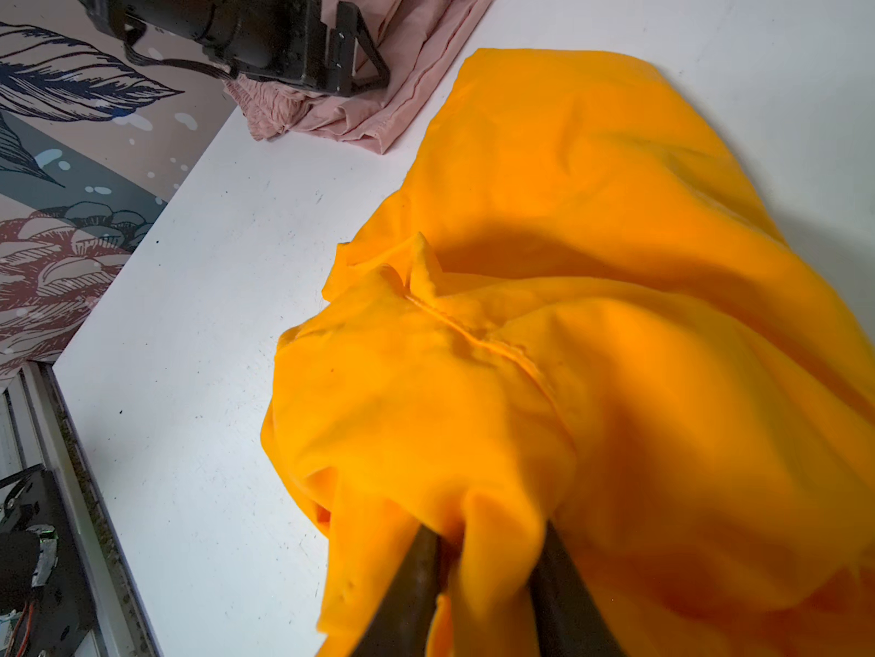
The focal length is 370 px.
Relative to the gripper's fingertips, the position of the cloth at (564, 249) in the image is higher.
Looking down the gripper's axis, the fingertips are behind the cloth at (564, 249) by 143 mm.
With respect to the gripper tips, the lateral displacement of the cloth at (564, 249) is 48 mm to the right.
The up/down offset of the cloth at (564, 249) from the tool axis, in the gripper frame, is 27 mm up.
